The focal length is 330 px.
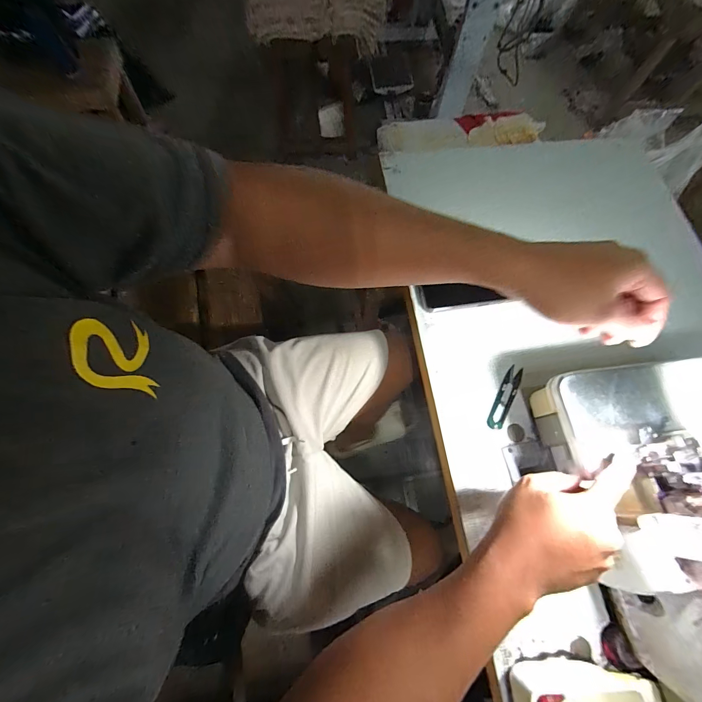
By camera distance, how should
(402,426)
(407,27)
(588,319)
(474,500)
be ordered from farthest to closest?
(407,27) > (402,426) > (474,500) > (588,319)

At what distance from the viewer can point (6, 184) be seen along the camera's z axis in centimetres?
15.9

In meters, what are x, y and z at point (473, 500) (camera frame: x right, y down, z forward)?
(0.159, 0.194, 0.424)

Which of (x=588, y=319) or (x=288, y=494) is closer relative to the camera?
(x=588, y=319)

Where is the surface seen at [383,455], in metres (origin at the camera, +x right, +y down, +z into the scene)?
(0.109, 0.351, 1.099)

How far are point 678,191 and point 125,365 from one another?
44.30 inches

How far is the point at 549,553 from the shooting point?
0.896 feet

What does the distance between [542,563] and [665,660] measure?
220 millimetres

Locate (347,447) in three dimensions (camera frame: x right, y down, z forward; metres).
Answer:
(-0.009, 0.287, 0.979)

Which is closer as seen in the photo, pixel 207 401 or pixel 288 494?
pixel 207 401

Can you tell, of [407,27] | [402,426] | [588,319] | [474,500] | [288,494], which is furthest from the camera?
[407,27]

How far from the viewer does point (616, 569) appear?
1.127 feet

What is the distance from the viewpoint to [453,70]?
1.476 meters

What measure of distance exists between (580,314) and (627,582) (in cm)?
29.6

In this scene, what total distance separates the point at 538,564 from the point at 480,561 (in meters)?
0.046

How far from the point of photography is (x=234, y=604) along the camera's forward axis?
47.9 cm

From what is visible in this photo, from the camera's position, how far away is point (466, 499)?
1.398ft

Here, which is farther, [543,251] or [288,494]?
[288,494]

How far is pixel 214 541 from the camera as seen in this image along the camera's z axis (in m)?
0.313

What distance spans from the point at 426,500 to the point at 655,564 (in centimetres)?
72.2

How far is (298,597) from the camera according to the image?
1.440 feet

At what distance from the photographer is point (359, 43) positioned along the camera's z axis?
1.087 meters

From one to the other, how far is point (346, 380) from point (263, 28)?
115.8 cm
